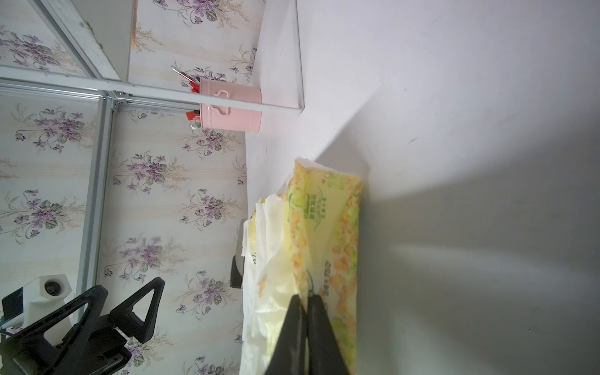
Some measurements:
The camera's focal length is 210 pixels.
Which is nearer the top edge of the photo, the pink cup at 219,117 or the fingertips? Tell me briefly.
The pink cup at 219,117 is closer to the top edge than the fingertips.
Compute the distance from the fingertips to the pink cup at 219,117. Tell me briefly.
I estimate 41.3 centimetres.
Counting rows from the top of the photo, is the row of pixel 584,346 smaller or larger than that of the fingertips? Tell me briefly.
The row number is larger for pixel 584,346.
